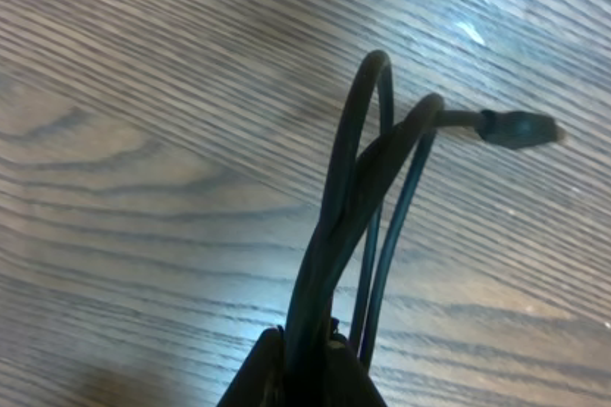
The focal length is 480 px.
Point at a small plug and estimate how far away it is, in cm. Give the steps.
Pixel: (517, 130)
Opposite edges: (476, 129), (563, 132)
Size in pixels = sqrt((563 - 476)^2 + (132 - 129)^2) = 87 px
Real size ≈ 3.2 cm
Distance from the camera = focal length * real size / size in pixels = 480 * 3.2 / 87 = 17.7 cm
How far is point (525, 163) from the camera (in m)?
0.18
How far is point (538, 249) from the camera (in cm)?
18.6
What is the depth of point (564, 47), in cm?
16.8
